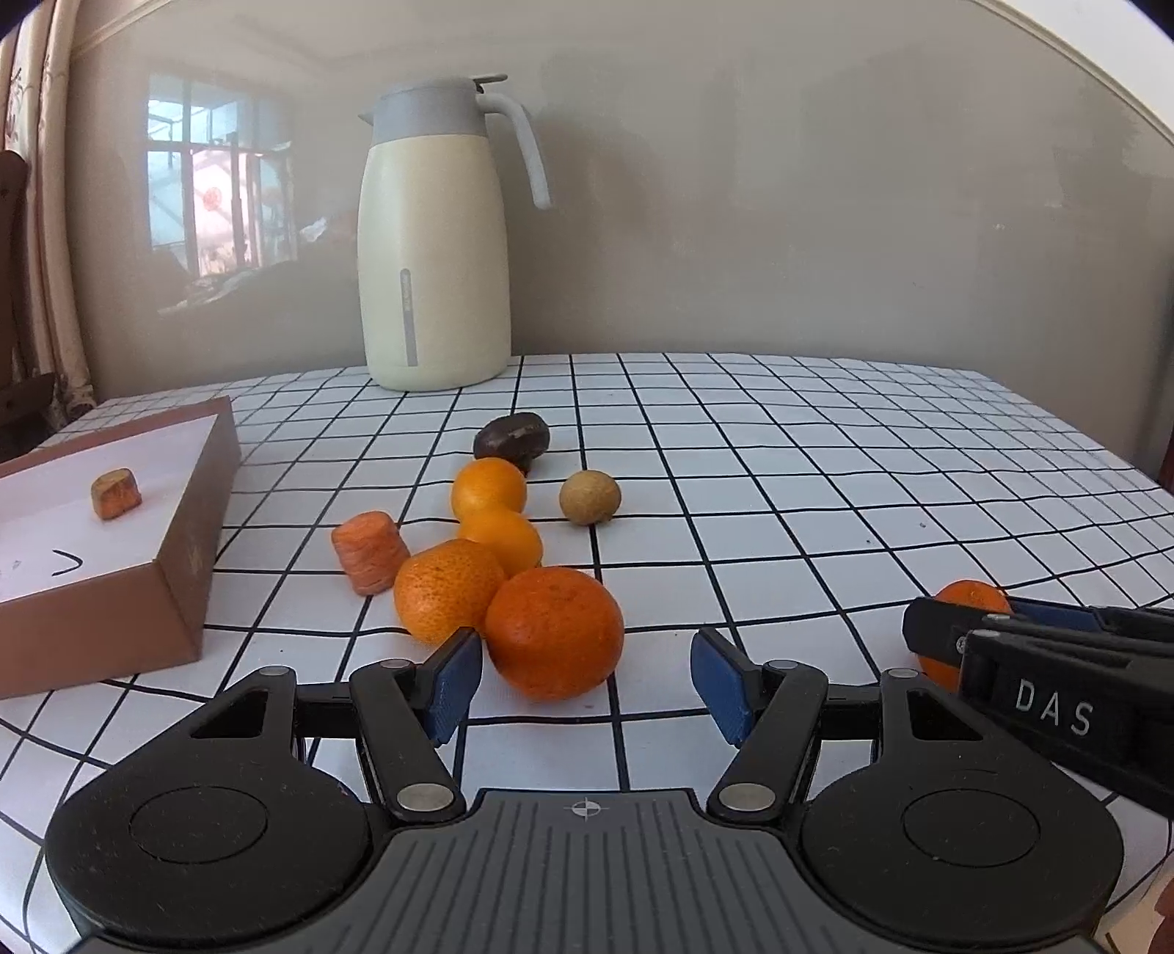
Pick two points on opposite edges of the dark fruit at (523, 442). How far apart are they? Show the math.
Physical size ≈ 3.6 cm
Edge pixels: (482, 428), (547, 450)
Size in the image = sqrt((547 - 482)^2 + (450 - 428)^2) = 69 px
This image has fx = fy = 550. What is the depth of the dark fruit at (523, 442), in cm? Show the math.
Distance = focal length * physical size / size in the image = 550 * 3.6 / 69 = 28.7 cm
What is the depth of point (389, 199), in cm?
35.6
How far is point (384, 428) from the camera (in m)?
0.363
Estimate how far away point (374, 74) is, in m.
0.396
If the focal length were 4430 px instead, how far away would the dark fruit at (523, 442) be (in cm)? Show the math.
Distance = focal length * physical size / size in the image = 4430 * 3.6 / 69 = 231.1 cm
